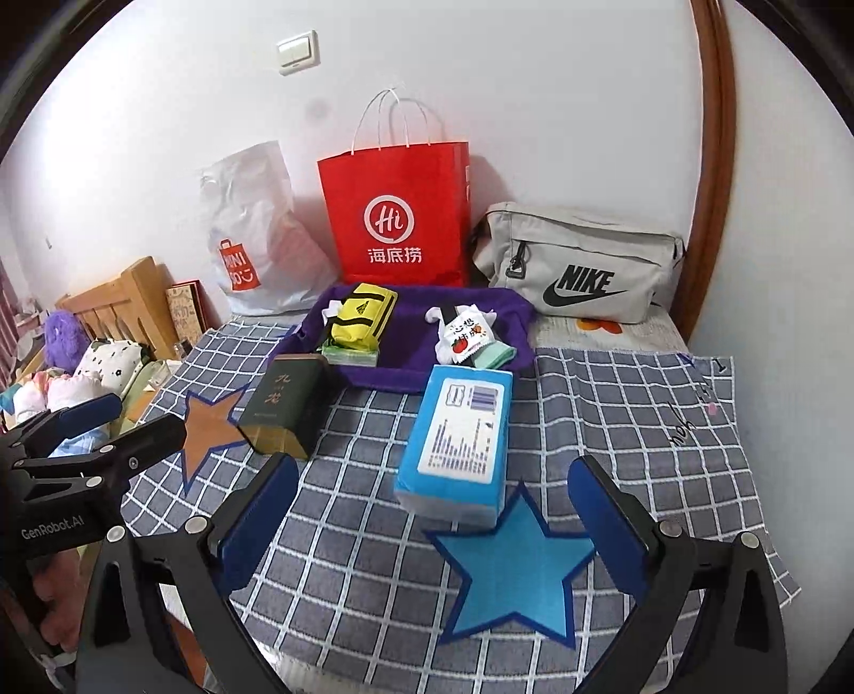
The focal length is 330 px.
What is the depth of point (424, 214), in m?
0.478
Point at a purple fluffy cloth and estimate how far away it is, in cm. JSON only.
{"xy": [407, 355], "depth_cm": 46.8}
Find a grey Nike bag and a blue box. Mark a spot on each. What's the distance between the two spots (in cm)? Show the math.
Grey Nike bag: pixel (574, 263), depth ≈ 46.4 cm
Blue box: pixel (452, 471), depth ≈ 26.8 cm
Difference across the image ≈ 31.9 cm
Depth difference = 46.4 - 26.8 = 19.6 cm
Straight-line distance = sqrt(difference across the image^2 + depth difference^2) = sqrt(31.9^2 + 19.6^2) = 37.4 cm
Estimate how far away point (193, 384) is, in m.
0.453
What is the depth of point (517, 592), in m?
0.224
